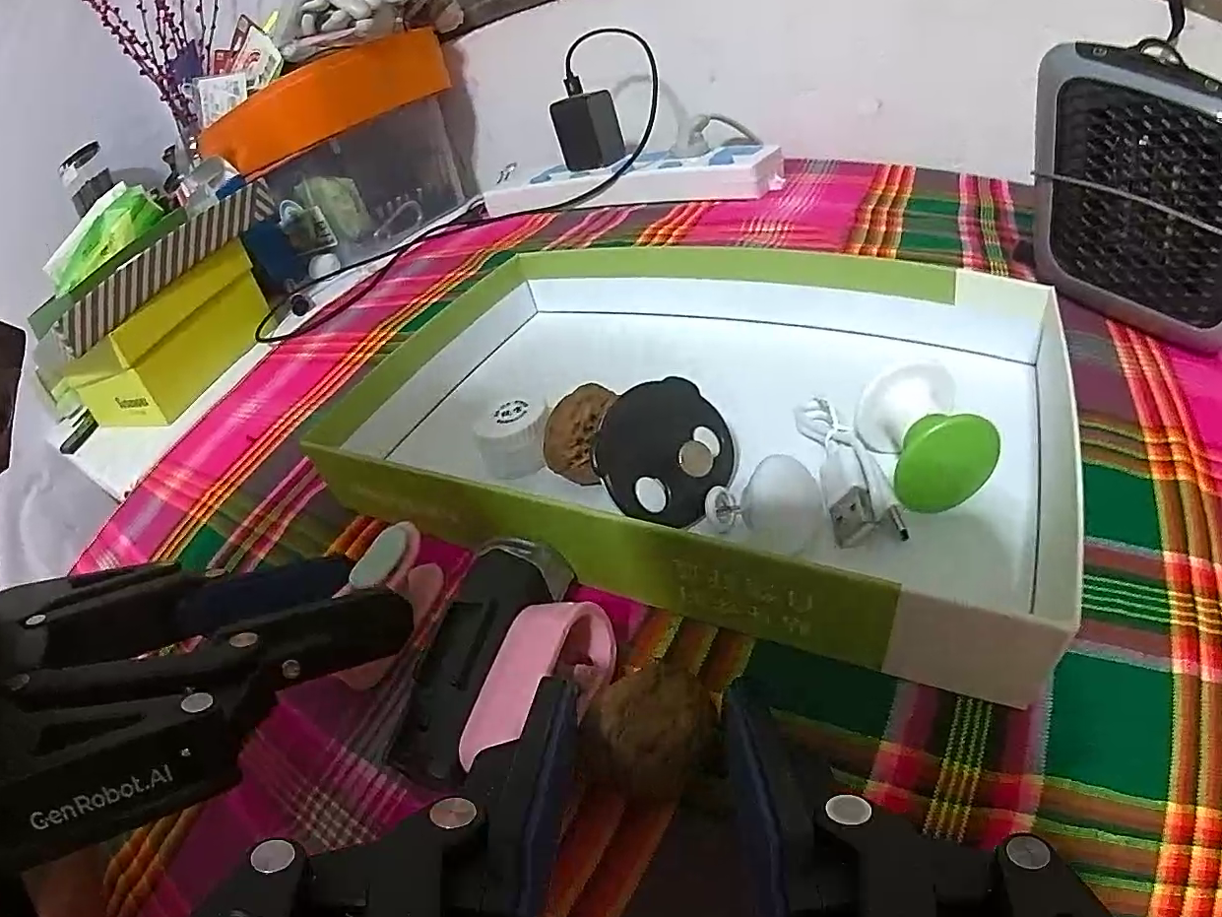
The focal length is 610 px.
To grasp the walnut, what opening width is needed? Give it in centimetres. Tell me briefly.

Maybe 2.4cm.

The green-and-white box — depth? Give it in centimetres. Tell me briefly.

That's 13.1cm.

